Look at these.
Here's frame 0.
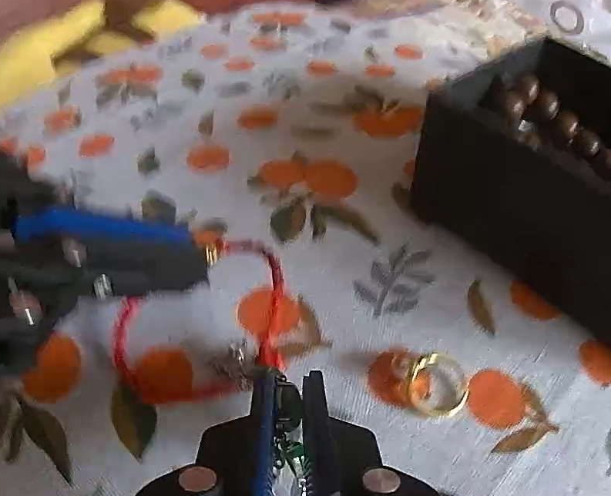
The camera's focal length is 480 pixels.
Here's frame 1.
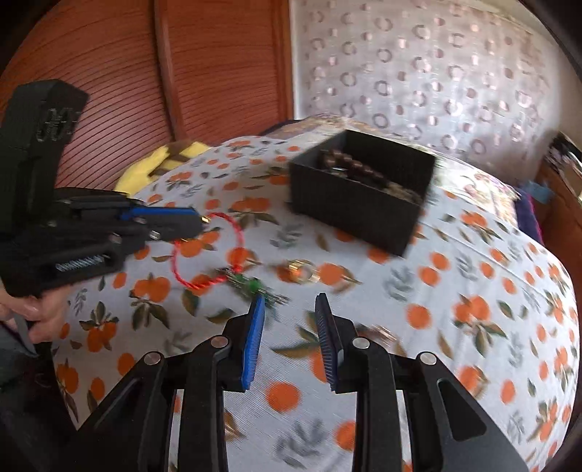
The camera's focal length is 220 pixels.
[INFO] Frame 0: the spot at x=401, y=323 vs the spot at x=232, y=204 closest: The spot at x=401, y=323
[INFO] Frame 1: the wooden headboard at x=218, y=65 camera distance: 70.8 centimetres
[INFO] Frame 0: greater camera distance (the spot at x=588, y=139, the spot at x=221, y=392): The spot at x=588, y=139
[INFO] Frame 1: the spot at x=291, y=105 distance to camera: 202.6 centimetres
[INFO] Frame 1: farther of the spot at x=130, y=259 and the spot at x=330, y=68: The spot at x=330, y=68
